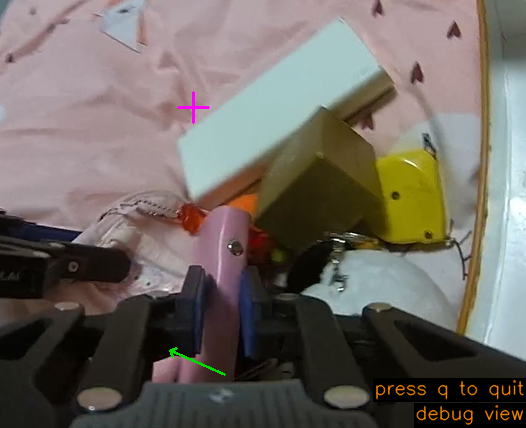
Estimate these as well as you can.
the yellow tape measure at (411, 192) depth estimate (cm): 23.0
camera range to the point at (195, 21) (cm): 34.7
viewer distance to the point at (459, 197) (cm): 22.3
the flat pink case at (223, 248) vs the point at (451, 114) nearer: flat pink case at (223, 248)
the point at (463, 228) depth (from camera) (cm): 22.3
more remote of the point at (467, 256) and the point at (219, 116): point at (219, 116)
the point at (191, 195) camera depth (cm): 29.0
